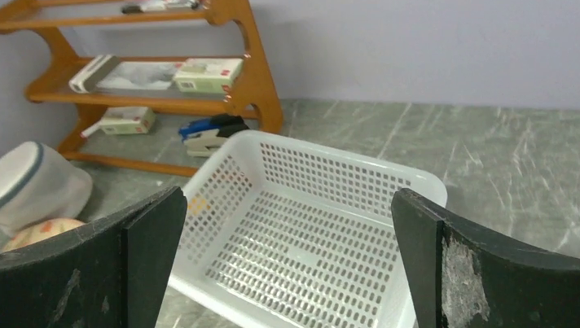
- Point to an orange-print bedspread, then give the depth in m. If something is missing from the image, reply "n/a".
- n/a
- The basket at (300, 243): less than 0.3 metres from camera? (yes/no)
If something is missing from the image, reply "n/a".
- No.
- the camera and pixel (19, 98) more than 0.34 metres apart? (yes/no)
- Yes.
